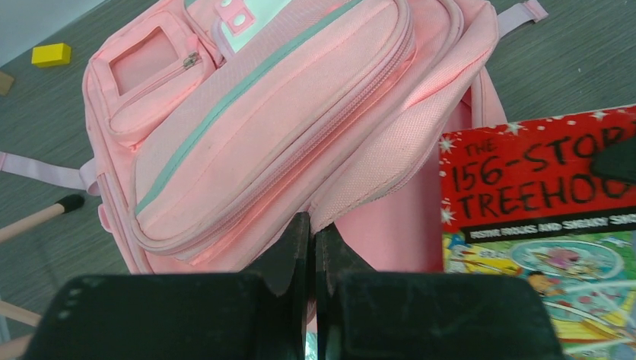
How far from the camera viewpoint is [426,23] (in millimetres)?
172

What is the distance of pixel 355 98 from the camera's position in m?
0.16

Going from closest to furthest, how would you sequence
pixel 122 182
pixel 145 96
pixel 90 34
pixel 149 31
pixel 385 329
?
pixel 385 329, pixel 122 182, pixel 145 96, pixel 149 31, pixel 90 34

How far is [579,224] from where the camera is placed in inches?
7.27

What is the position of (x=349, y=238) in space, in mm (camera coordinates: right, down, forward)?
(29, 54, 304)

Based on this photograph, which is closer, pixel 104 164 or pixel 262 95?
pixel 262 95

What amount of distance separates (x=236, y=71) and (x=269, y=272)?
0.16 metres

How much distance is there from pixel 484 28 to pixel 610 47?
0.989ft

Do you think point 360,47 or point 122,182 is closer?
point 360,47

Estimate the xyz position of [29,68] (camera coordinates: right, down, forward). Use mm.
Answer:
(-422, -163, 474)

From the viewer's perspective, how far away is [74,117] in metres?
0.44

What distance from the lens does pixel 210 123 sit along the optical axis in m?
0.18

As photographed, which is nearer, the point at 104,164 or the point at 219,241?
the point at 219,241

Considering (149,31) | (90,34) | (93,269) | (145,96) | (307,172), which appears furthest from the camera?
(90,34)

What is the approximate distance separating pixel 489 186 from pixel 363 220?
0.405ft

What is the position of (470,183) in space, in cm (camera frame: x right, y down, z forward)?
(9.9, 0.2, 21.2)

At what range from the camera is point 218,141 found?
177 mm

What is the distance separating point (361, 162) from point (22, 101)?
565 millimetres

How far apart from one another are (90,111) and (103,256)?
185 millimetres

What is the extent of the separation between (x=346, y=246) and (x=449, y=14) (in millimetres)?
140

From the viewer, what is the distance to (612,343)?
0.609 ft

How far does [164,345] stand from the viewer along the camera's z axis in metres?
0.03

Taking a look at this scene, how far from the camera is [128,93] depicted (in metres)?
0.32
